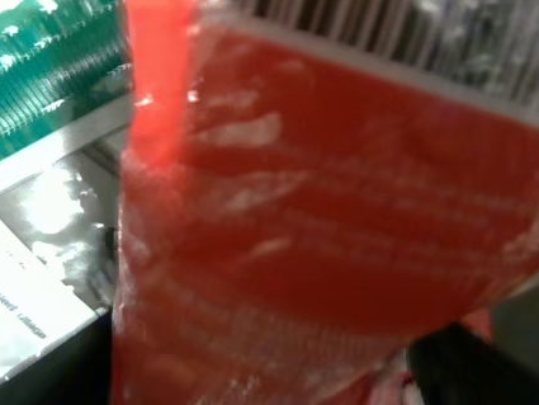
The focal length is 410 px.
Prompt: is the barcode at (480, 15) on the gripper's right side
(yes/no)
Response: yes

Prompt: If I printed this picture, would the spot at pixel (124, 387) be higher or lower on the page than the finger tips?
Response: lower

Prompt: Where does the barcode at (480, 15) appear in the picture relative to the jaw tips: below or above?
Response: above

